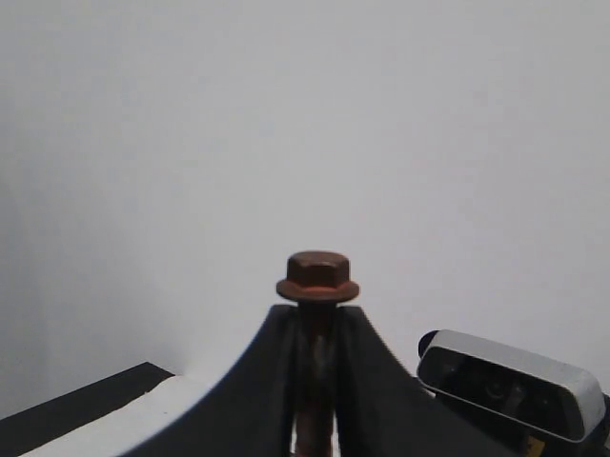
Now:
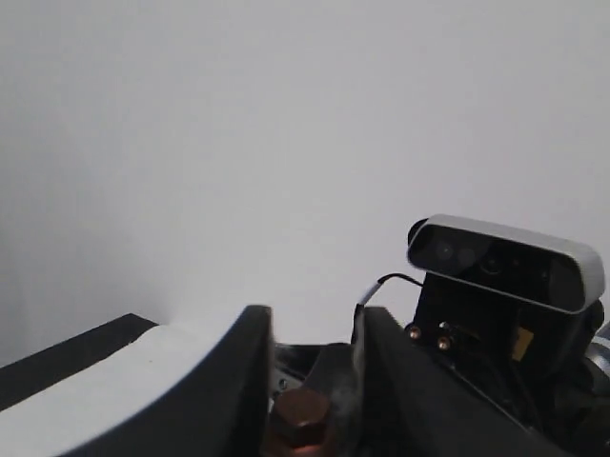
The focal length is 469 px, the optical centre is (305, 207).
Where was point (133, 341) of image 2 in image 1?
[149, 391]
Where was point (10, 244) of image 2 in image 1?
[36, 288]
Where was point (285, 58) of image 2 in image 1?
[309, 119]
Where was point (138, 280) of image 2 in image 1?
[157, 328]
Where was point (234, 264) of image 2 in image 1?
[252, 315]
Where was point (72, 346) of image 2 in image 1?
[89, 393]
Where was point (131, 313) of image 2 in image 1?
[147, 362]
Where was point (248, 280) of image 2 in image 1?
hidden
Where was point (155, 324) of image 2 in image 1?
[171, 374]
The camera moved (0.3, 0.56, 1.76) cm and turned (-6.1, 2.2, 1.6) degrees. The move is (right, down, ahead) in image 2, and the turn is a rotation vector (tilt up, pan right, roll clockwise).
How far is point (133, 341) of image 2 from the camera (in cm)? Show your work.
In image 1: (149, 391)
Lens distortion: small
Without the rotation = (149, 391) rotated by (6.1, -2.2, -1.6) degrees = (139, 342)
Shift in x = 139 - 133 = 6 px, too small to triangulate
Estimated depth: about 78.3 cm
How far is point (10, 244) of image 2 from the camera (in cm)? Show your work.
In image 1: (36, 288)
Lens distortion: small
Without the rotation = (36, 288) rotated by (6.1, -2.2, -1.6) degrees = (17, 246)
Shift in x = 17 - 10 = 7 px, too small to triangulate
Estimated depth: about 91.4 cm
